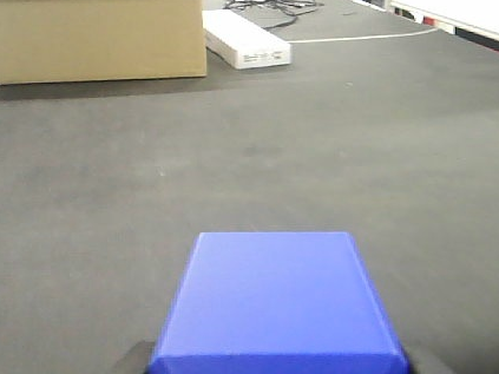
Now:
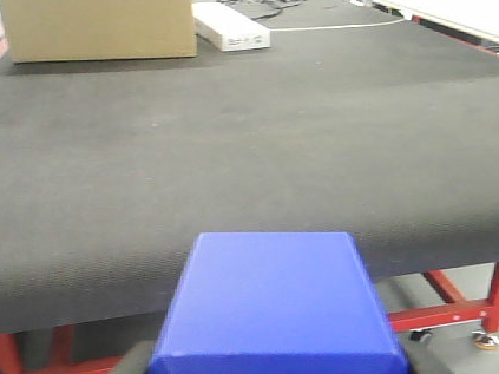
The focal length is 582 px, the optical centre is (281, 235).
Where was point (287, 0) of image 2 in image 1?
[301, 5]
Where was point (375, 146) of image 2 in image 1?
[446, 207]
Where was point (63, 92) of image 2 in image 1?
[50, 125]
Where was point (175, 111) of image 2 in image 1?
[186, 153]
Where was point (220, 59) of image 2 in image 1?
[234, 79]
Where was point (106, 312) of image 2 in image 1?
out of view
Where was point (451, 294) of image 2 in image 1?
hidden
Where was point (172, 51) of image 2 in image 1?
[179, 70]
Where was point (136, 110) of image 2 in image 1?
[138, 151]
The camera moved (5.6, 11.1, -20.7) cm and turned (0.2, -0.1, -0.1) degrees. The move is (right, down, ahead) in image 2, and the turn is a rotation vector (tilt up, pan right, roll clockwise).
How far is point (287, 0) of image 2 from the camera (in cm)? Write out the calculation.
Match in image 1: (301, 5)
Lens distortion: small
Without the rotation = (301, 5) rotated by (-0.2, 0.1, 0.1) degrees = (302, 7)
Shift in x = 302 - 287 = 15 px
Pixels from centre = 302 - 281 = 21 px
Depth = (focal length × move right - pixels from centre × move ahead) / shift = (582 × 5.6 - 21 × (-20.7)) / 15 = (3259.2 - (-434.7)) / 15 = 3693.9 / 15 = 246.3 cm
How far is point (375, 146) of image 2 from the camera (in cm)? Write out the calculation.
Match in image 1: (446, 207)
Lens distortion: small
Without the rotation = (446, 207) rotated by (-0.2, 0.1, 0.1) degrees = (447, 209)
Shift in x = 447 - 375 = 72 px
Pixels from centre = 447 - 281 = 166 px
Depth = (focal length × move right - pixels from centre × move ahead) / shift = (582 × 5.6 - 166 × (-20.7)) / 72 = (3259.2 - (-3436.2)) / 72 = 6695.4 / 72 = 93.0 cm
